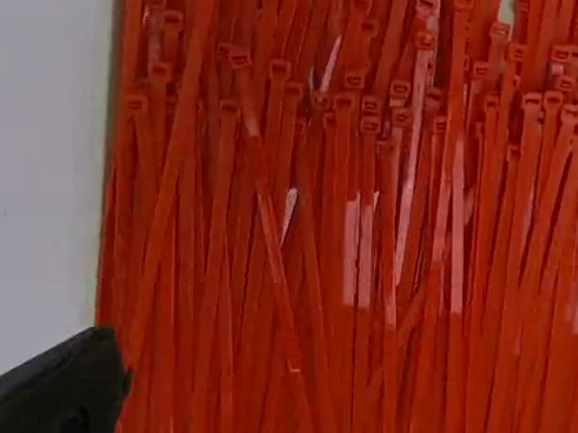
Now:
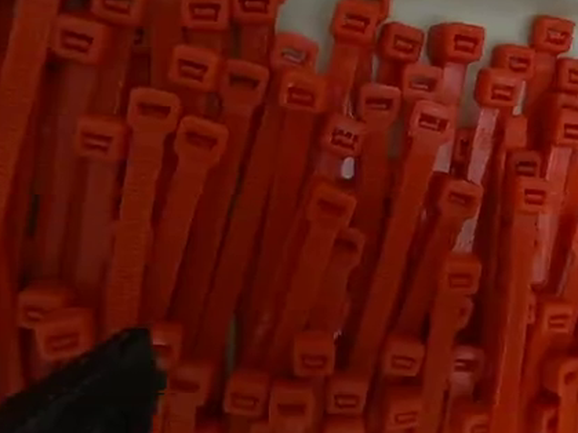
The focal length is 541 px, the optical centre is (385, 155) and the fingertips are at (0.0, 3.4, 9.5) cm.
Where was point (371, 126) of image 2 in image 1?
out of view
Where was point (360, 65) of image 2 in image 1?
out of view
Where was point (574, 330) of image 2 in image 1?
[497, 80]
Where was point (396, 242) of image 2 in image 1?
[394, 25]
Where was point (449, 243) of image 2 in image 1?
[422, 26]
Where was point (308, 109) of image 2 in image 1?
out of view
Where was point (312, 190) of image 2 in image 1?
out of view
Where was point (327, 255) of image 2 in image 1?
[359, 31]
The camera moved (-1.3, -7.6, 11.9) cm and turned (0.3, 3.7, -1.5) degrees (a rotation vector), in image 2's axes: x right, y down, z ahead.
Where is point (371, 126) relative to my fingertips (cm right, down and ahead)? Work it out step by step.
Same point in image 1: out of view, so can't triangulate
Estimated depth ≈ 12.0 cm
Right of the camera = (x − centre x) × depth / focal length = (371 − 385) × 12.0 / 541 = -0.3 cm
Down from the camera = (y − centre y) × depth / focal length = (126 − 155) × 12.0 / 541 = -0.6 cm
Offset = (right, down, depth) − fingertips = (-0.3, -0.6, 12.0) − (0.0, 3.4, 9.5) = (-0.3, -4.0, 2.5) cm
Between the fingers? no
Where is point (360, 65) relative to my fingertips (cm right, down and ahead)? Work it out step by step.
Same point in image 1: out of view, so can't triangulate
Estimated depth ≈ 11.9 cm
Right of the camera = (x − centre x) × depth / focal length = (360 − 385) × 11.9 / 541 = -0.5 cm
Down from the camera = (y − centre y) × depth / focal length = (65 − 155) × 11.9 / 541 = -2.0 cm
Offset = (right, down, depth) − fingertips = (-0.5, -2.0, 11.9) − (0.0, 3.4, 9.5) = (-0.5, -5.4, 2.4) cm
Between the fingers? no
